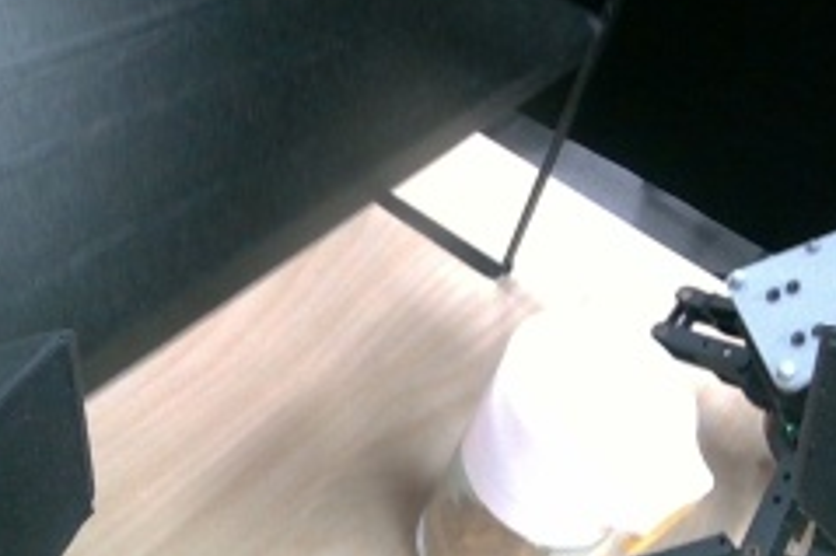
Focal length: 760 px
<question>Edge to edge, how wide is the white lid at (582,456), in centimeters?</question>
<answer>Best guess: 6.8 centimeters.</answer>
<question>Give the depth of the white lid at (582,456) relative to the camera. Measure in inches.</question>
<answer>Roughly 7.9 inches from the viewpoint.</answer>
